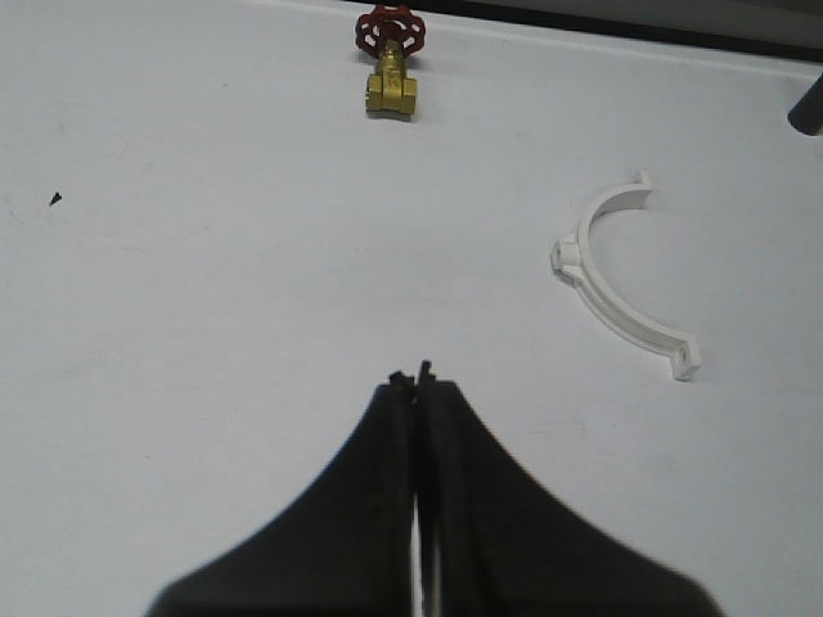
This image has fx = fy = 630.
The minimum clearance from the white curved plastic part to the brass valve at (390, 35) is 13.9 centimetres.
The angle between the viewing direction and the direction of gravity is 32 degrees.
